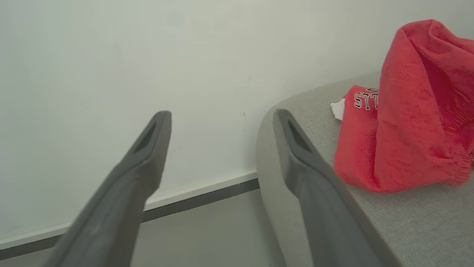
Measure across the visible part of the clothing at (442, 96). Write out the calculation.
True size: about 15.4 cm
Edge pixels: (439, 22), (447, 183)
Apparent size = sqrt((447 - 439)^2 + (183 - 22)^2) = 161 px
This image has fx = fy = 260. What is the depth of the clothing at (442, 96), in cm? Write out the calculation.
Depth = focal length * true size / apparent size = 260 * 15.4 / 161 = 24.9 cm
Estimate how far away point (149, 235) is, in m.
0.679
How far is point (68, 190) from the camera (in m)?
0.652
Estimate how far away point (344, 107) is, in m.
0.354
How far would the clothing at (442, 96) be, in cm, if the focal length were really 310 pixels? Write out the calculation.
Depth = focal length * true size / apparent size = 310 * 15.4 / 161 = 29.7 cm
